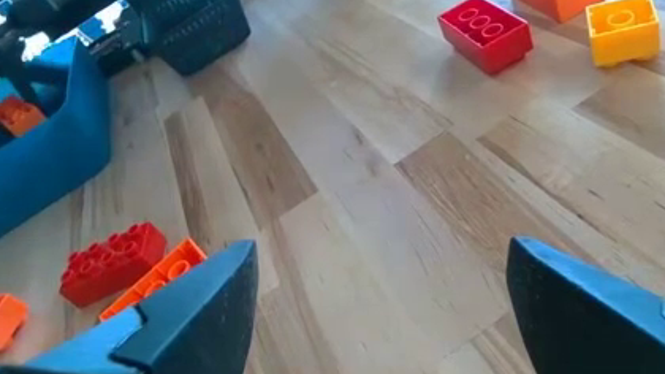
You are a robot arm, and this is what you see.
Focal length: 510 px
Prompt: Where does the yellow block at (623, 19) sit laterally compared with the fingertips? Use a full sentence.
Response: Measured left/right from the fingertips, the yellow block at (623, 19) sits 14.1 cm to the right.

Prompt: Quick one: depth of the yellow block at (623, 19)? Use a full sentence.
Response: Measured from the camera, the yellow block at (623, 19) is 27.3 cm away.

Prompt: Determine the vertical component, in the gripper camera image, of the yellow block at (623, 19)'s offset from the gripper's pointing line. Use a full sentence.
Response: In the tool frame, the up-or-down offset from the tool line to the yellow block at (623, 19) is 3.5 cm up.

